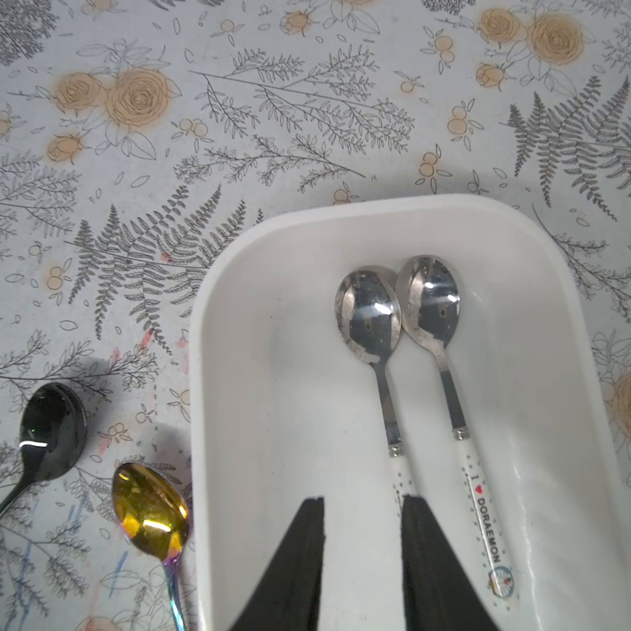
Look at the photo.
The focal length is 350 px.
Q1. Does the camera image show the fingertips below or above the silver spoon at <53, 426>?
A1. below

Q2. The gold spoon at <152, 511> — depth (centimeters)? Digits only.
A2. 17.5

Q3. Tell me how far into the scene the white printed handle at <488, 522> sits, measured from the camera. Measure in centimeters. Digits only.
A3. 18.4

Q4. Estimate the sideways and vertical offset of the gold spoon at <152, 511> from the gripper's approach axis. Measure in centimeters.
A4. 10.6 to the left, 7.1 down

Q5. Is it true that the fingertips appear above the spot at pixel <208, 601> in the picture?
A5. yes

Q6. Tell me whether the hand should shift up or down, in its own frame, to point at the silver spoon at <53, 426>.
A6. down

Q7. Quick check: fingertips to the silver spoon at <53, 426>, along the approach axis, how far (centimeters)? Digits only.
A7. 7.2

